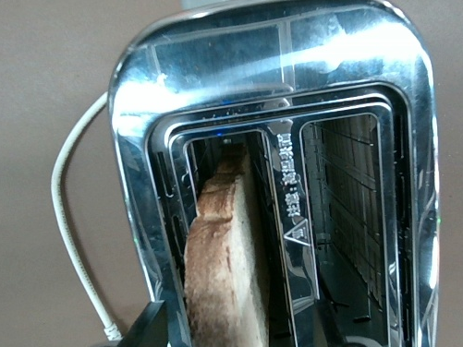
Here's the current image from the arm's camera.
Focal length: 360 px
* **the bread slice at (226, 278) position wrt fingertips:** left by 3 millimetres, up by 29 millimetres, back by 31 millimetres
